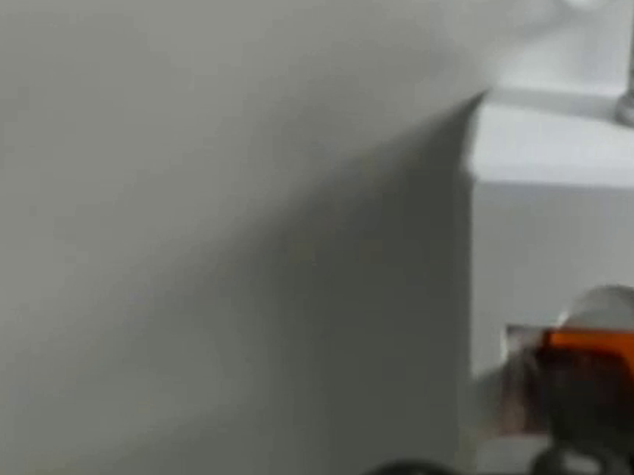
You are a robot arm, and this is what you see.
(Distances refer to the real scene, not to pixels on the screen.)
<question>What's the spatial distance between pixel (421,203) and pixel (369,193)? Roughly is fine.</question>
<answer>1 cm</answer>
<question>Could you check if pixel (200,177) is closer to the camera than 50 cm?</question>
<answer>Yes</answer>
<question>Give the depth of pixel (497,225) relative to the camera. Roughly is fine.</question>
<answer>17 cm</answer>
